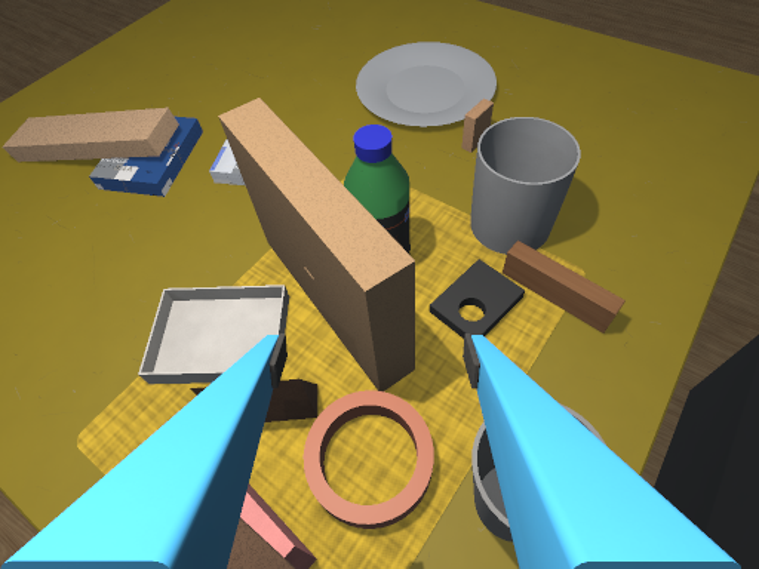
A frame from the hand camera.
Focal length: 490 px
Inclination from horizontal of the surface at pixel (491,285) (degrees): 0°
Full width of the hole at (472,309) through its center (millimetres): 25mm
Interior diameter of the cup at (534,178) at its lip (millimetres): 86mm
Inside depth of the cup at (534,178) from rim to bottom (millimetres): 100mm
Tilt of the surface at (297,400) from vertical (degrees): 0°
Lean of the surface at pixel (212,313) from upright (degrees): 90°
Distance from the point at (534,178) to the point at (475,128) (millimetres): 99mm
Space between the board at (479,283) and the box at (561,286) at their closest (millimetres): 9mm
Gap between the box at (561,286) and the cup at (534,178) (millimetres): 7mm
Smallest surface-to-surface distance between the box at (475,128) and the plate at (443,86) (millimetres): 17mm
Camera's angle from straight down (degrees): 34°
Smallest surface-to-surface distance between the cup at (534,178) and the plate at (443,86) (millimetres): 120mm
